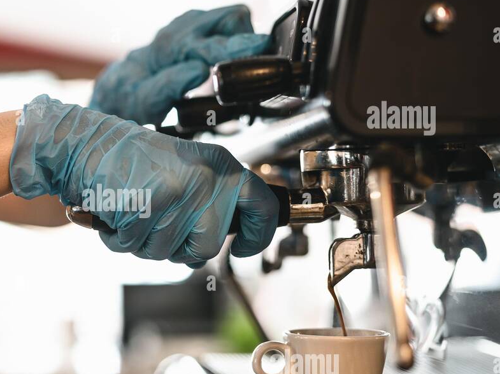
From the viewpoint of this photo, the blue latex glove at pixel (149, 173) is 62.0 centimeters away.
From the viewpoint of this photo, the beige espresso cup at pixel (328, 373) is 62.2 centimeters away.
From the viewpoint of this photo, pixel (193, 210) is 62.9 centimeters away.
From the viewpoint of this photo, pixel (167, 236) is 63.8 centimeters away.
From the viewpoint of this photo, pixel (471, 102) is 52.9 centimeters away.
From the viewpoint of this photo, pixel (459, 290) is 73.8 centimeters away.
